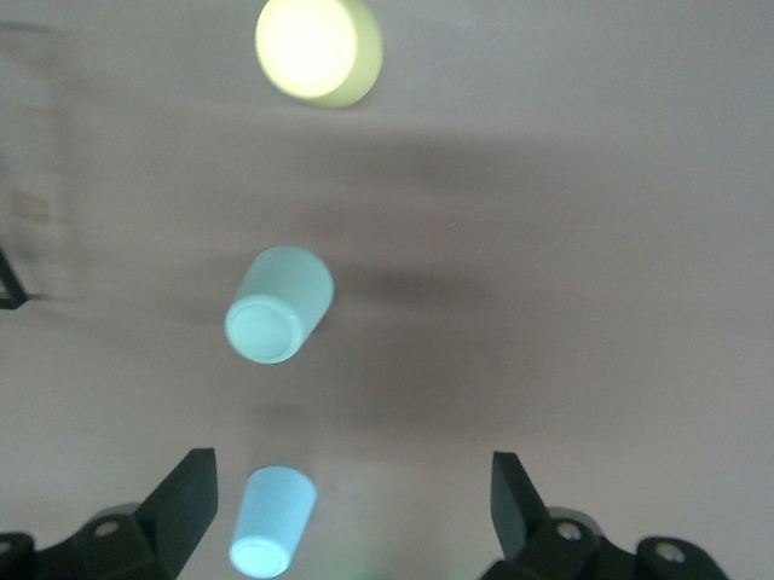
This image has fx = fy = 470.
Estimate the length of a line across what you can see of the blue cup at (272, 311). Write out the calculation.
Real size ≈ 10.1 cm
Endpoints: (243, 355), (312, 253)
Size in the image = √((312 − 243)² + (355 − 253)²) = 123 px
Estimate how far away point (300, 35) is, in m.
0.253
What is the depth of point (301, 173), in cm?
36.8
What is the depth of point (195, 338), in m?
0.435
